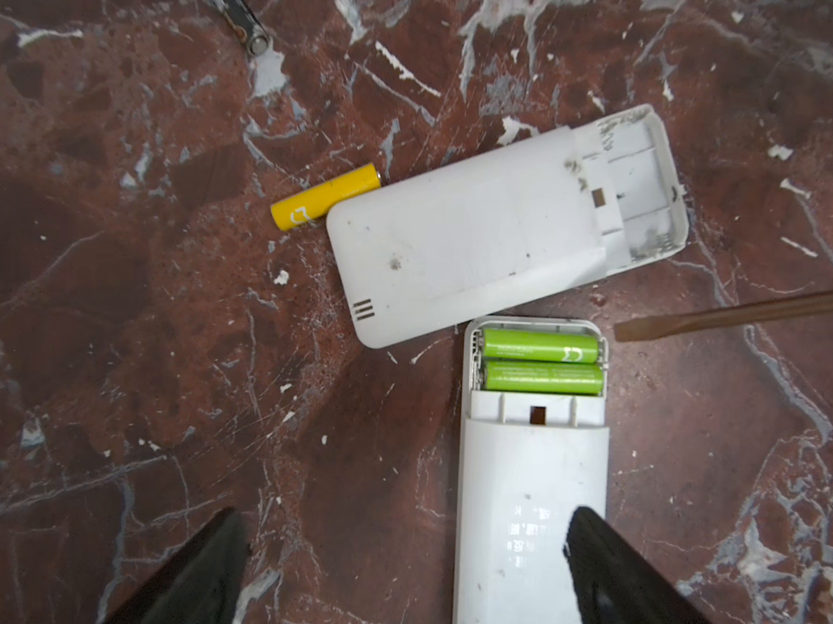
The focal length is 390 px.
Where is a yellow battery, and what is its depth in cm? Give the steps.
Location: (327, 198)
Opposite edges: (274, 220), (379, 176)
Size in pixels = sqrt((379 - 274)**2 + (220 - 176)**2) = 114 px
Physical size ~ 4.5 cm
Distance from the camera = focal length * physical size / size in pixels = 390 * 4.5 / 114 = 15.4 cm
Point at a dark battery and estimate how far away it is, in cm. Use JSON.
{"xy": [237, 8], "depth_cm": 14.6}
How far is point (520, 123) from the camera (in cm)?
15.5
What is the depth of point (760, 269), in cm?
15.4
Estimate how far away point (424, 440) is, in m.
0.16
